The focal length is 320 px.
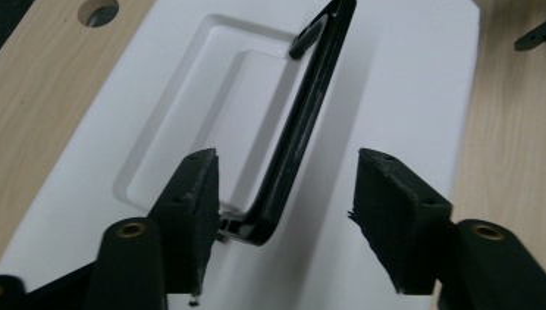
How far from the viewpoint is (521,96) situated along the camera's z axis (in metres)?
0.315

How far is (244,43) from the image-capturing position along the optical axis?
171 mm

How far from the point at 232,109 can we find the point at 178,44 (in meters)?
0.049

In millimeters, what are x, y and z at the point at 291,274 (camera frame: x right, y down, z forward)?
(7, 48, 128)

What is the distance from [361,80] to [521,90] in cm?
25.7

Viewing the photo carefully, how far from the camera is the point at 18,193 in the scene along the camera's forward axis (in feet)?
0.959

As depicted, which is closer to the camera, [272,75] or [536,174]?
[272,75]

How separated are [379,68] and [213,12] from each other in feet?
0.306

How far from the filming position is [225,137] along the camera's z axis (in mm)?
150

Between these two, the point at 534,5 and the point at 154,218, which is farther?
the point at 534,5

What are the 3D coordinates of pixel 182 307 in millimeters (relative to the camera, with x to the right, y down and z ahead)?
(-35, 60, 123)

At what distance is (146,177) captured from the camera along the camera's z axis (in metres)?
0.147

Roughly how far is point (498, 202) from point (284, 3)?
0.822 ft

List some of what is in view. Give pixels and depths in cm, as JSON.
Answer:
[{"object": "lid", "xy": [402, 85], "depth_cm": 15.6}]

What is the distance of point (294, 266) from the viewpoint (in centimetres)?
12.9

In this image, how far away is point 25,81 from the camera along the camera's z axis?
334 mm

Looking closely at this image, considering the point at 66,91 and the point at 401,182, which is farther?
the point at 66,91

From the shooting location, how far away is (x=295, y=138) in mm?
92
